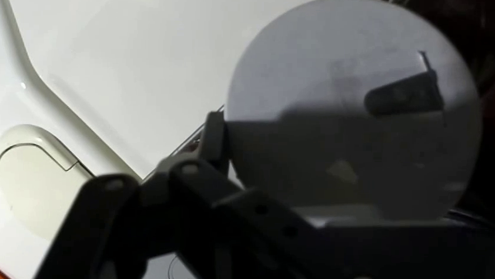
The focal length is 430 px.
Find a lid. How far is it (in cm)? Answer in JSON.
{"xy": [354, 112], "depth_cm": 14.1}
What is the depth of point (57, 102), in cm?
40.9
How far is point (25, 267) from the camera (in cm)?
53.9
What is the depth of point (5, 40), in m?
0.42
